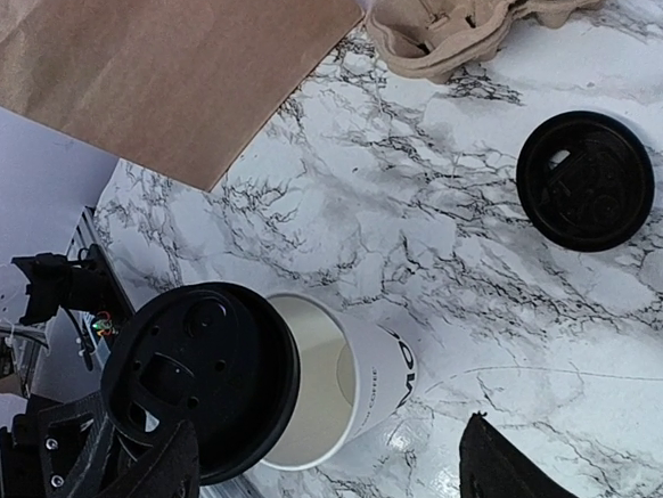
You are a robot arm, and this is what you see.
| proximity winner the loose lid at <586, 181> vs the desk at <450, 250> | loose lid |
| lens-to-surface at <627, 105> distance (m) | 0.21 |
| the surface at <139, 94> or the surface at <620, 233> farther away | surface at <139, 94> |
